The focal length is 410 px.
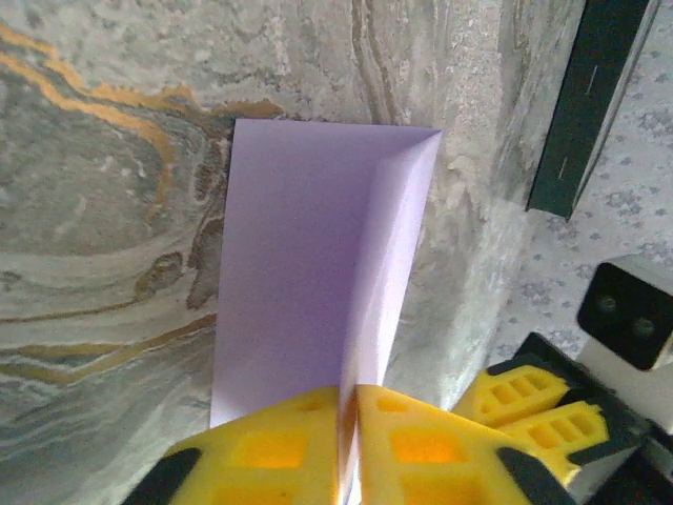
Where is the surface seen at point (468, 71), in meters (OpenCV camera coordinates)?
(0.049, -0.071, 0.159)

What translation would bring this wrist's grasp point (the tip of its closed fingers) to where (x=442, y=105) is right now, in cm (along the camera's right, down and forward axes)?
(3.5, -8.9, 5.7)

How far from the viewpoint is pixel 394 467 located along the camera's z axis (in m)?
0.059

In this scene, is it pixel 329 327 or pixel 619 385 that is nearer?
pixel 329 327

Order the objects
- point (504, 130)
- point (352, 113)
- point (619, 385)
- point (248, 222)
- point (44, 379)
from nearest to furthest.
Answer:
point (44, 379) → point (248, 222) → point (352, 113) → point (619, 385) → point (504, 130)

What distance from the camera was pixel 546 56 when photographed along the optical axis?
0.264m

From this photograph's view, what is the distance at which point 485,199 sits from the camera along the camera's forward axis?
26.0cm

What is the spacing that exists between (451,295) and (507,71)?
140 millimetres

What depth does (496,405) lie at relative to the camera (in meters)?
0.181

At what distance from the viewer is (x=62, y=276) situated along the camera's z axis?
0.057 meters

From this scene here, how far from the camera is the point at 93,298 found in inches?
2.45

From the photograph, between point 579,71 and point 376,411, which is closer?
point 376,411

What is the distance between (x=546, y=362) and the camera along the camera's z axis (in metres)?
0.218

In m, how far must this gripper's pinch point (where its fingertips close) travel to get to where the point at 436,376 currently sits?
0.266

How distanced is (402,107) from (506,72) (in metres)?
0.110

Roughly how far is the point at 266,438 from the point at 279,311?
26mm

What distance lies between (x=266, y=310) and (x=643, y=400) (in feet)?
0.653

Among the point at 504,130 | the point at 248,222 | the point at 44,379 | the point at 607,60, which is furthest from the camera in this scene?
the point at 607,60

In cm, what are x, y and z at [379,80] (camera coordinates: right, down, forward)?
(1.0, -4.5, 10.8)

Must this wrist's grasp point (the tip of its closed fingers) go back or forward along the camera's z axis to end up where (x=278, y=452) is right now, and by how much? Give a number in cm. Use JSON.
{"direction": "back", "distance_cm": 2.0}

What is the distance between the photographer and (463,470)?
5.9 centimetres

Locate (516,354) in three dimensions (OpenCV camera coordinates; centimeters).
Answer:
(10.1, 5.8, 23.7)

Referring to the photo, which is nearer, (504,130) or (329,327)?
(329,327)

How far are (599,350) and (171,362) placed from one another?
21.2 cm

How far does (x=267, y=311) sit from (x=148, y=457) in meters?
0.039

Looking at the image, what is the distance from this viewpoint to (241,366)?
0.092m

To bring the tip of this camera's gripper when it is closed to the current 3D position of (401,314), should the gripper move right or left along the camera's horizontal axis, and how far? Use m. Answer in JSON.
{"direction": "right", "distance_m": 0.027}
